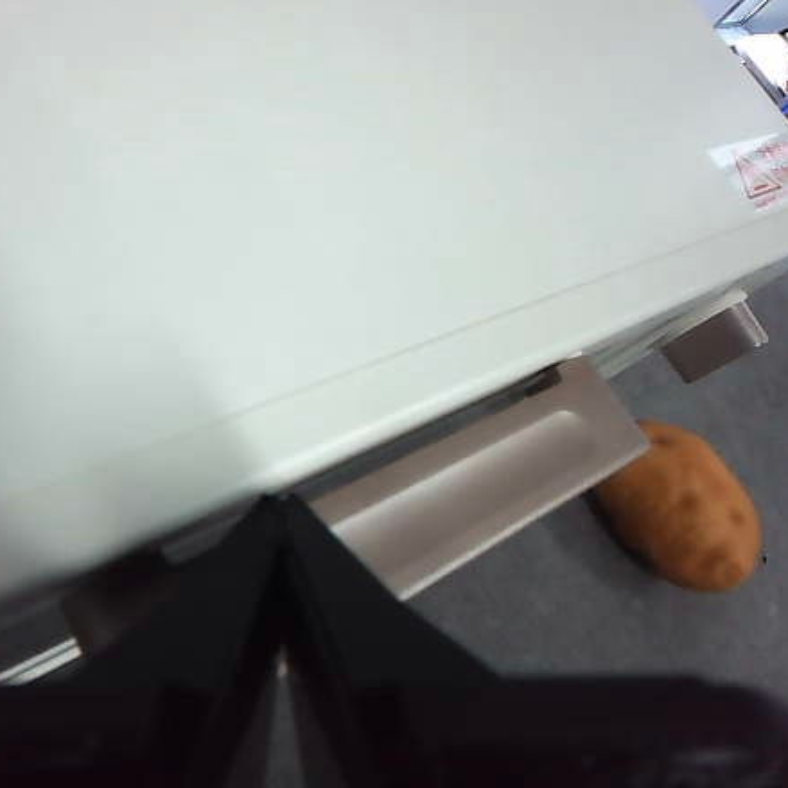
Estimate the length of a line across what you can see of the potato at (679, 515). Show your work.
Physical size ≈ 6.2 cm
Opposite edges: (643, 557), (724, 464)
Size in the image = √((724 - 643)² + (557 - 464)²) = 123 px
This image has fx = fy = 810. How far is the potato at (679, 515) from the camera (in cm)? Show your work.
Depth = focal length × physical size / size in the image = 810 × 6.2 / 123 = 40.8 cm
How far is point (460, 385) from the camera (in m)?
0.154
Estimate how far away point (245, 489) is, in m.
0.127
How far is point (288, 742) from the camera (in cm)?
31.3
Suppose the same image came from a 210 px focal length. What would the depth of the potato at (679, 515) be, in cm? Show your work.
Depth = focal length × physical size / size in the image = 210 × 6.2 / 123 = 10.6 cm
